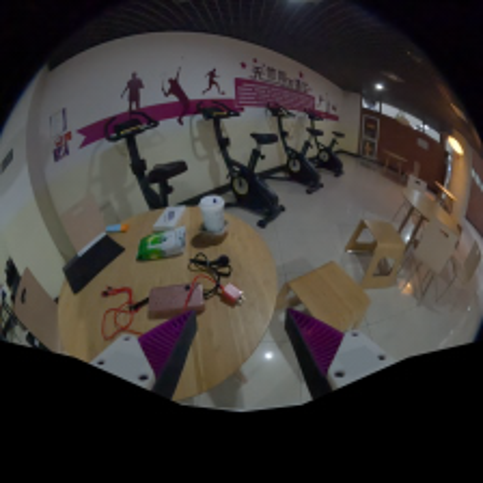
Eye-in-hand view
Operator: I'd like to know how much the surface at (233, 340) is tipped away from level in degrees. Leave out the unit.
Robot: 0
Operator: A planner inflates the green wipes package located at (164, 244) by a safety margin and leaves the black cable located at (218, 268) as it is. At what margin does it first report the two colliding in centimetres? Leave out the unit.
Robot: 5.4
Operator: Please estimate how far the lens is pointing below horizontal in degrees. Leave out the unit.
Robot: 39
